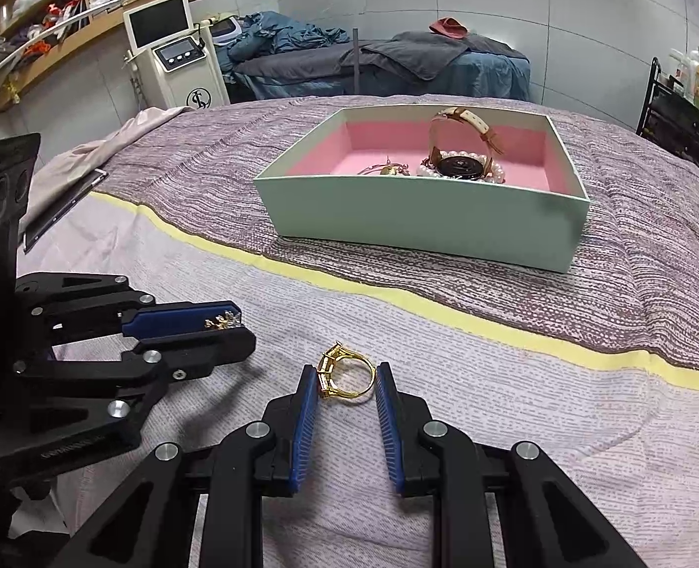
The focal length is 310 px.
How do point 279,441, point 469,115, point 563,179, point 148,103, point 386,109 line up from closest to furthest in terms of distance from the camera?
point 279,441 → point 563,179 → point 469,115 → point 386,109 → point 148,103

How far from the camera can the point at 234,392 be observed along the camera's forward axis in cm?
13.3

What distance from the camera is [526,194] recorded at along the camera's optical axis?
12.0 cm

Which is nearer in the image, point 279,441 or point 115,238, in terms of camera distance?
point 279,441

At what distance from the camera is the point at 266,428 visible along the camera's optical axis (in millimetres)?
76

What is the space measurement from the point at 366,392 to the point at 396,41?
40.77 inches

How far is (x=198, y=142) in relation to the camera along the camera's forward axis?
1.370ft

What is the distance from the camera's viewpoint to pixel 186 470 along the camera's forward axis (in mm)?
61

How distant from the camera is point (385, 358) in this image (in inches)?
5.17

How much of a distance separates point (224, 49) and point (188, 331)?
2.098 m

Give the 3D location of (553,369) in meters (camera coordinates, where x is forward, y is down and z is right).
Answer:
(0.108, 0.037, 0.089)

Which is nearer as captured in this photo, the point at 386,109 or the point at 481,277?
the point at 481,277

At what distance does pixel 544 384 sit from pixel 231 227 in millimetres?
245

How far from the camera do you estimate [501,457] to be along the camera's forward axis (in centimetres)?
6.5

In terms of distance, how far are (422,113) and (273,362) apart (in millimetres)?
238

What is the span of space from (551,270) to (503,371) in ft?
0.231

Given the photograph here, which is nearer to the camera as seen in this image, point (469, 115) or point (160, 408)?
point (160, 408)

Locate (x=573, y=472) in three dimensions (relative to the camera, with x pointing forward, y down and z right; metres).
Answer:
(0.071, 0.066, 0.081)

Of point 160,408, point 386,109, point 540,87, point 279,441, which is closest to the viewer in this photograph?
point 279,441

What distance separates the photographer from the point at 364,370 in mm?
129

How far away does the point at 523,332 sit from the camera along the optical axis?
0.126 m

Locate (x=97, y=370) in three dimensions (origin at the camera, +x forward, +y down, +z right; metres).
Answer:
(0.074, 0.028, -0.085)

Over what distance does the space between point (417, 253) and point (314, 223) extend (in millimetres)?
68
